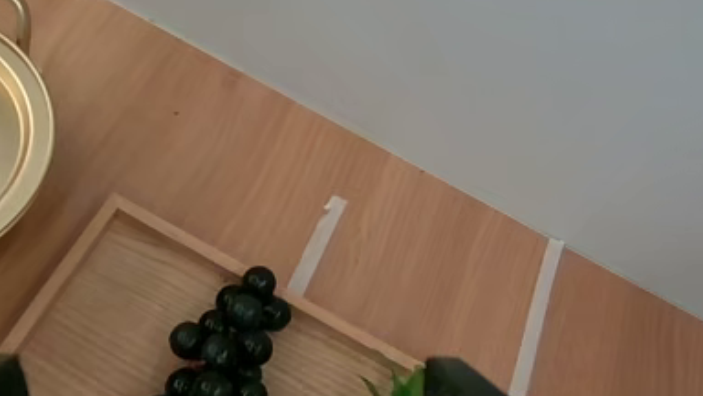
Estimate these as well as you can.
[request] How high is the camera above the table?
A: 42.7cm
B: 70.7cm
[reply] A
